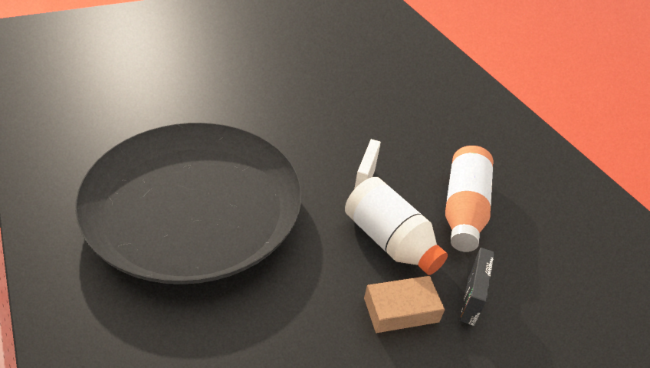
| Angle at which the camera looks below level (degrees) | 44° |
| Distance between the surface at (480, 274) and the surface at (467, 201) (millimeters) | 98mm |
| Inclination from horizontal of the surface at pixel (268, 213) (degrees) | 0° |
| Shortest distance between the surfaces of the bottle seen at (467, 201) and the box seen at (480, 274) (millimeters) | 19mm |
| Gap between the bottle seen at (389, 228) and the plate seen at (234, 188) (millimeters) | 50mm |
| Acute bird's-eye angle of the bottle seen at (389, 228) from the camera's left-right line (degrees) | 51° |
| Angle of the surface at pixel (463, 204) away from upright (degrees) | 56° |
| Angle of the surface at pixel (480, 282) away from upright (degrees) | 90° |
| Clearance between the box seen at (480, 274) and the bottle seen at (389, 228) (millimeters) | 29mm |
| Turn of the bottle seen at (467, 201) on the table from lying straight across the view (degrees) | 75° |
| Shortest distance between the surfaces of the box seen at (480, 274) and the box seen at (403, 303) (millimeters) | 21mm |
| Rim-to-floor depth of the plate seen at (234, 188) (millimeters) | 25mm |
